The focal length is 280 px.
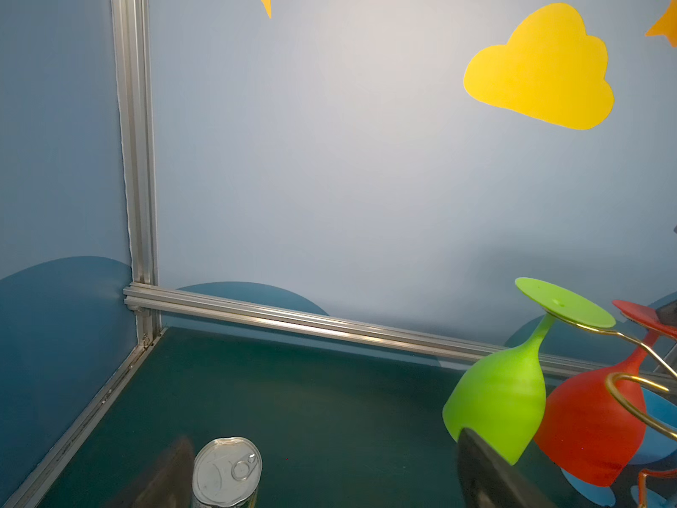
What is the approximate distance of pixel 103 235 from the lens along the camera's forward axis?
0.42m

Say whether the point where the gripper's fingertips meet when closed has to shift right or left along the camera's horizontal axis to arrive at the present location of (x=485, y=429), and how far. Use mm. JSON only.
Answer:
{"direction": "right", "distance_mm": 152}

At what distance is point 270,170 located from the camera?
1.582ft

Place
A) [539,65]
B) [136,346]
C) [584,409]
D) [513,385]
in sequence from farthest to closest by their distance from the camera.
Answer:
[136,346] > [539,65] > [584,409] > [513,385]

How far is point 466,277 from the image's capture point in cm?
58.6

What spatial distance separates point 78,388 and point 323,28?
594 mm

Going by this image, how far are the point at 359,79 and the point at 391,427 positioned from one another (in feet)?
1.68

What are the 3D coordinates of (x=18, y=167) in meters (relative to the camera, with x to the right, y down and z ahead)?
(-0.334, -0.084, 0.288)

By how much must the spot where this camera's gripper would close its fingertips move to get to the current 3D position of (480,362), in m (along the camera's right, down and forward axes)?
(0.158, 0.050, 0.219)

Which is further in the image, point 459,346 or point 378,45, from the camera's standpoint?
point 459,346

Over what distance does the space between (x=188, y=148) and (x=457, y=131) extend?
1.428 feet

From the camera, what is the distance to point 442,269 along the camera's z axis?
57.4 cm

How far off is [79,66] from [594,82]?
71.9 cm

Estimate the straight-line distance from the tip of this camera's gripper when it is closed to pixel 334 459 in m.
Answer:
0.37

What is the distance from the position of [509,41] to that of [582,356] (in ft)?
2.12

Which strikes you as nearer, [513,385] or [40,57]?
[513,385]

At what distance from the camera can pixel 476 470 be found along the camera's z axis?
0.07m

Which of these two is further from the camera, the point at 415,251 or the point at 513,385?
the point at 415,251

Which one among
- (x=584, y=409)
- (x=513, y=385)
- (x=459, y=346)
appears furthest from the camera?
(x=459, y=346)

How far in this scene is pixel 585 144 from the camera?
519 millimetres

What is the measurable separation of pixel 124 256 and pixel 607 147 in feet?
2.72

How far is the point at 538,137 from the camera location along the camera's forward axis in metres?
0.51

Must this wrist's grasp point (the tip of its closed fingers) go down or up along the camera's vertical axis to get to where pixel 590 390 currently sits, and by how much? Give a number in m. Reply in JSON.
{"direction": "down", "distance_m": 0.071}

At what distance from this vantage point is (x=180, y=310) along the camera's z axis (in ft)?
1.62

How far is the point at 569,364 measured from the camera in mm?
646

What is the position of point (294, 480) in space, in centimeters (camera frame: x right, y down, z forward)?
(-5.8, 27.7, 34.7)

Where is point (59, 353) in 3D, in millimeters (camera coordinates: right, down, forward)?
(-370, 121, 345)
